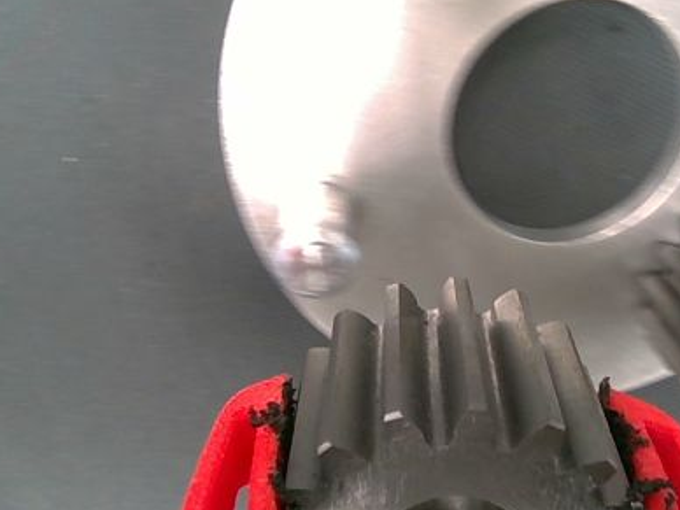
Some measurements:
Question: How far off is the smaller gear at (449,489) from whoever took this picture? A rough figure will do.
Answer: The camera is 8 cm from the smaller gear at (449,489).

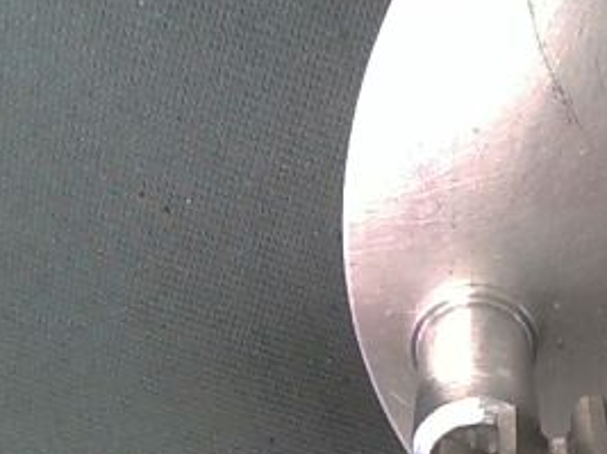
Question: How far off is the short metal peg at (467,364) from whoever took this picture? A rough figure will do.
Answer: The camera is 10 cm from the short metal peg at (467,364).

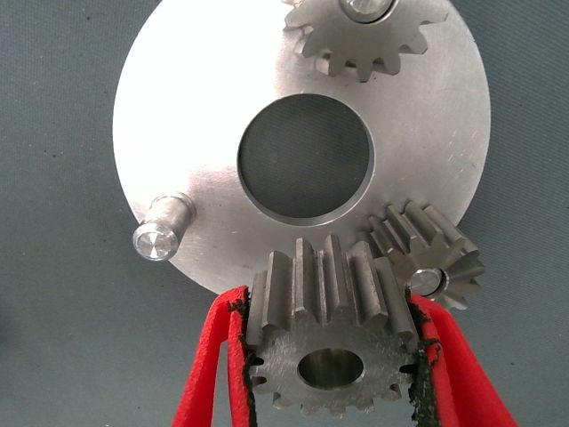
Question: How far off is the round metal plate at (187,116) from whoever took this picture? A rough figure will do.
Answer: The camera is 12 cm from the round metal plate at (187,116).

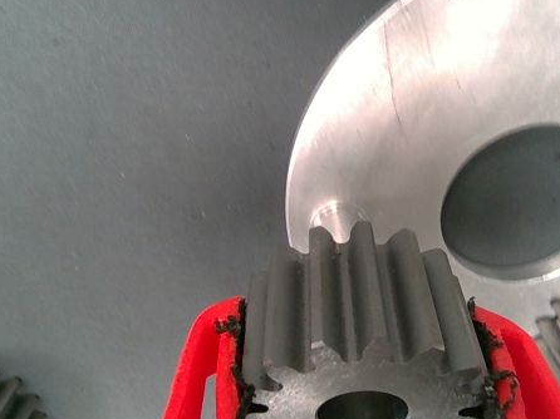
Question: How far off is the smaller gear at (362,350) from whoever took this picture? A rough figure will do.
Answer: The camera is 7 cm from the smaller gear at (362,350).

